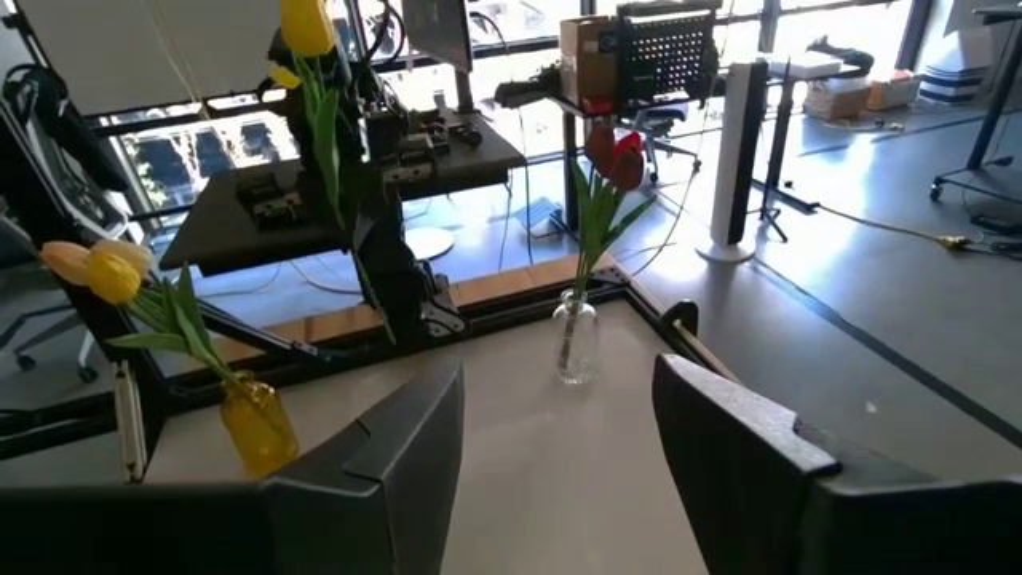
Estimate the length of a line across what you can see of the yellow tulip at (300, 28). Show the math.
Physical size ≈ 3.4 cm
Edges: (281, 28), (332, 28)
Apparent size = 332 - 281 = 51 px
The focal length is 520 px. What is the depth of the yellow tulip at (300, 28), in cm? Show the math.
Depth = focal length · physical size / apparent size = 520 · 3.4 / 51 = 34.7 cm
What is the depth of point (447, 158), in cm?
117.2
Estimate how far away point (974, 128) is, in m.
3.95
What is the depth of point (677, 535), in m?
0.52
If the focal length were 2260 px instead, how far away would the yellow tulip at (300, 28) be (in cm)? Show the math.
Depth = focal length · physical size / apparent size = 2260 · 3.4 / 51 = 150.7 cm
